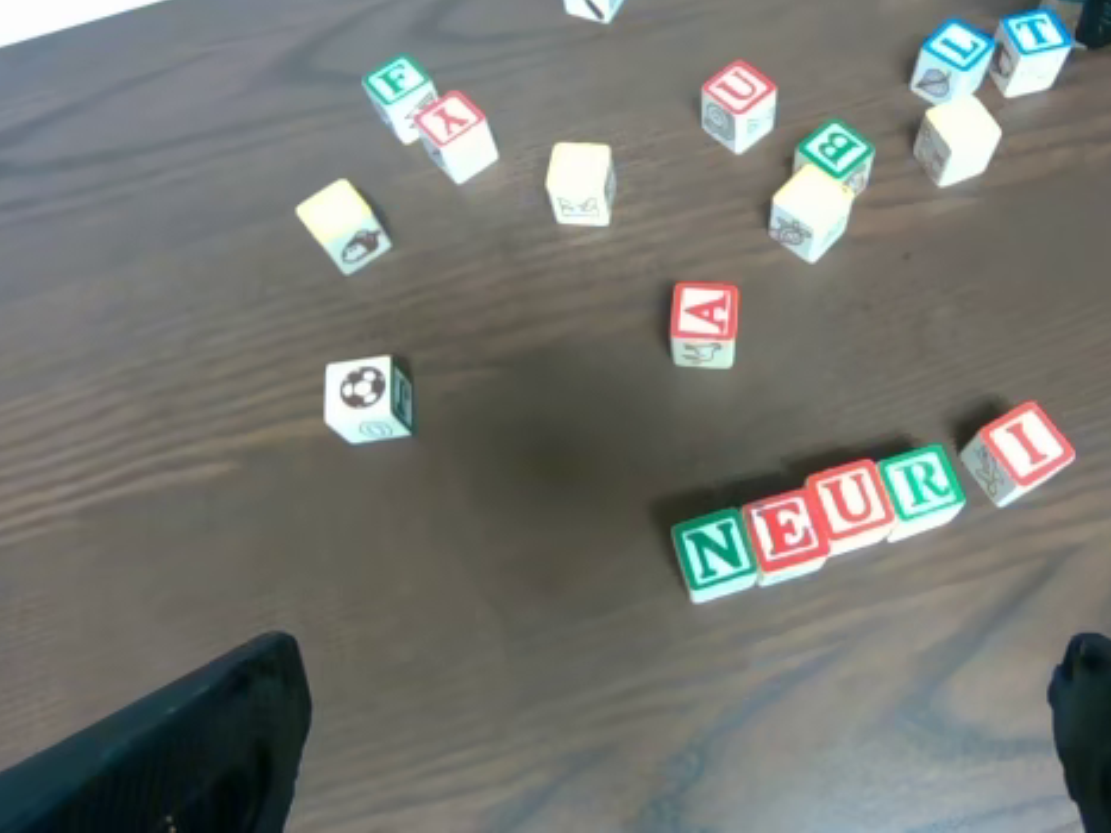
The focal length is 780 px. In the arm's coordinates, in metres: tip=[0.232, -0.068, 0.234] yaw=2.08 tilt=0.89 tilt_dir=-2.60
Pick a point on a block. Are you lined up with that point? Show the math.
Block: pixel (1017, 453)
Where the gripper would land if it went straight down: (688, 735)
Gap right in the image: about 0.139 m
Gap up in the image: about 0.109 m
Image right, in the arm's axes = (cos(yaw), sin(yaw)) = (cos(2.08), sin(2.08)) = (-0.487, 0.873)
Image up, in the arm's axes = (-sin(yaw), cos(yaw)) = (-0.873, -0.487)
Move = gap right * image right + gap up * image up = 0.139 * (-0.487, 0.873) + 0.109 * (-0.873, -0.487) = (-0.163, 0.068) m
Goal = tip + move = (0.232, -0.068) + (-0.163, 0.068) = (0.069, 0.000) m
Length of the move = sqrt((-0.163)^2 + 0.068^2) = 0.177 m
Lined up (within 0.02 m)? 0.177 >= 0.02, so no
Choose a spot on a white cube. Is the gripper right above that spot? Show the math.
White cube: pixel (959, 134)
Where the gripper would land if it went straight down: (688, 735)
Gap right in the image: about 0.138 m
Gap up in the image: about 0.280 m
Image right, in the arm's axes = (cos(yaw), sin(yaw)) = (cos(2.08), sin(2.08)) = (-0.487, 0.873)
Image up, in the arm's axes = (-sin(yaw), cos(yaw)) = (-0.873, -0.487)
Move = gap right * image right + gap up * image up = 0.138 * (-0.487, 0.873) + 0.280 * (-0.873, -0.487) = (-0.312, -0.016) m
Goal = tip + move = (0.232, -0.068) + (-0.312, -0.016) = (-0.080, -0.084) m
Length of the move = sqrt((-0.312)^2 + (-0.016)^2) = 0.312 m
Lined up (within 0.02 m)? 0.312 >= 0.02, so no
